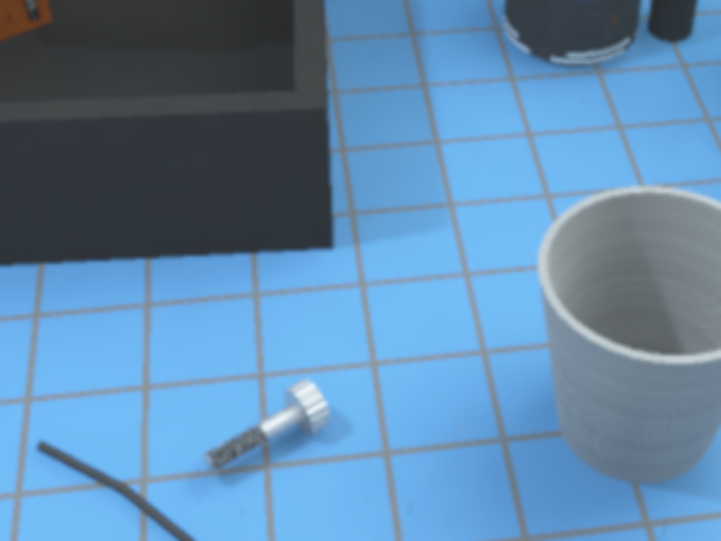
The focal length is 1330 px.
Check whether the distance from the camera to the spot at <620, 229> exceeds 65 cm. Answer: No.
In this picture, how far from the camera is the spot at <671, 16> (centimeters)? Answer: 64.6 cm.
Which is the far one, the spot at <24, 6> or the spot at <630, 285>? Answer: The spot at <24, 6>.
Give an estimate of the distance between the spot at <620, 229> and the spot at <41, 125>. [centimeters] Answer: 21.9 cm.
Looking at this photo, what's the depth of the spot at <112, 242> (centimeters)? Answer: 55.1 cm.
